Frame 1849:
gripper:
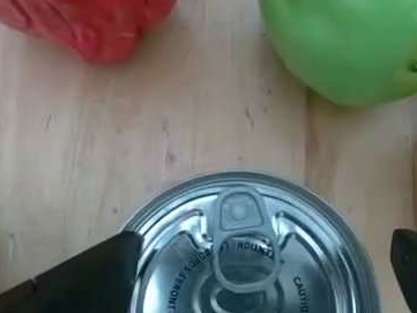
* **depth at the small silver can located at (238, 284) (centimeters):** 11.9
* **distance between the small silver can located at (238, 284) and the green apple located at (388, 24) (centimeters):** 8.9
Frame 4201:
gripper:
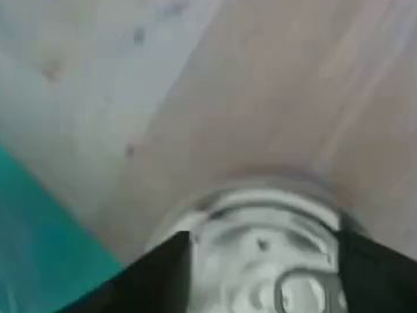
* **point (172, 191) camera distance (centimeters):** 17.9
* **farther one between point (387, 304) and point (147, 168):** point (147, 168)
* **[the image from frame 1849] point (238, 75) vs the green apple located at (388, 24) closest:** green apple located at (388, 24)
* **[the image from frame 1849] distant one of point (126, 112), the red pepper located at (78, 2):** point (126, 112)
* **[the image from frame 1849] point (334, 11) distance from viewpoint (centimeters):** 10.4
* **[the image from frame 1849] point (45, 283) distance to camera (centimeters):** 7.3
